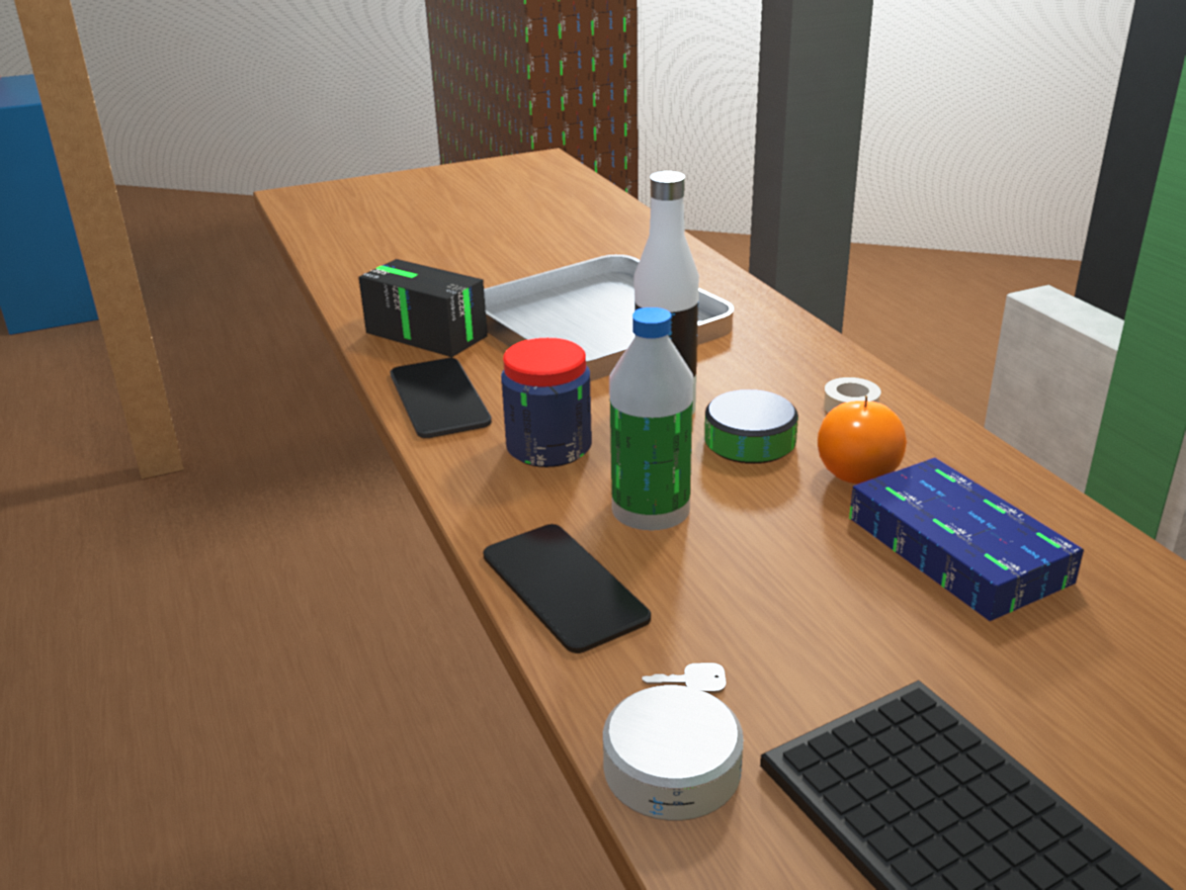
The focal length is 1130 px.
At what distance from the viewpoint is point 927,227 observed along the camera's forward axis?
372.8cm

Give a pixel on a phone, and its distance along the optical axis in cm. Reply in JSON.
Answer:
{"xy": [440, 398], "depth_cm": 111.9}

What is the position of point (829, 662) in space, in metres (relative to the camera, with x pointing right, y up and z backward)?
(0.164, -0.151, -0.781)

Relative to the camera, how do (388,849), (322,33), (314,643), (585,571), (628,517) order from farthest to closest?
1. (322,33)
2. (314,643)
3. (388,849)
4. (628,517)
5. (585,571)

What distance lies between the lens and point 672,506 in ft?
3.013

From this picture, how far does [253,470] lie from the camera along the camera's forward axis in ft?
8.612

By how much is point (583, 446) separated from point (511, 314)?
13.29 inches

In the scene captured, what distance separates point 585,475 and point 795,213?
1.369 metres

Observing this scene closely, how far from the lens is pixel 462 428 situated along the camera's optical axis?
3.514ft

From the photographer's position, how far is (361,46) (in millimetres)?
4006

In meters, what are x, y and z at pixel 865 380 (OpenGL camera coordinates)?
(0.268, 0.064, -1.106)

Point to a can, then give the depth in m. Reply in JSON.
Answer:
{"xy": [672, 753], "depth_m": 0.664}

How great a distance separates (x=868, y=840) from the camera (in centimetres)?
62.9

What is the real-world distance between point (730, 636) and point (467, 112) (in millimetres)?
2315

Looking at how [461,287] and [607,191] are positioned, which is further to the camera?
[607,191]

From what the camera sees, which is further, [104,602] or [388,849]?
[104,602]

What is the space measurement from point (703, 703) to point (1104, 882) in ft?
0.782

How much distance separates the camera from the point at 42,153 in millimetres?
3138

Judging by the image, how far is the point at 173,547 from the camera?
7.748 ft
